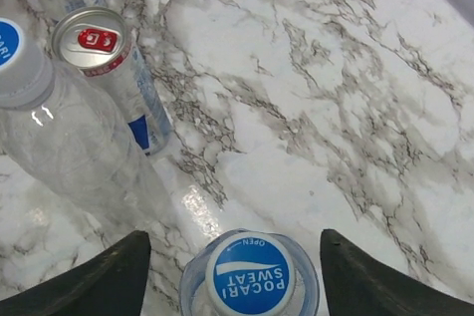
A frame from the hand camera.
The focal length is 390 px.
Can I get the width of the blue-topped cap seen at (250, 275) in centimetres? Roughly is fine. About 3 centimeters.
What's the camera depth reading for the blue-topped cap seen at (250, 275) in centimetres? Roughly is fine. About 13 centimeters.
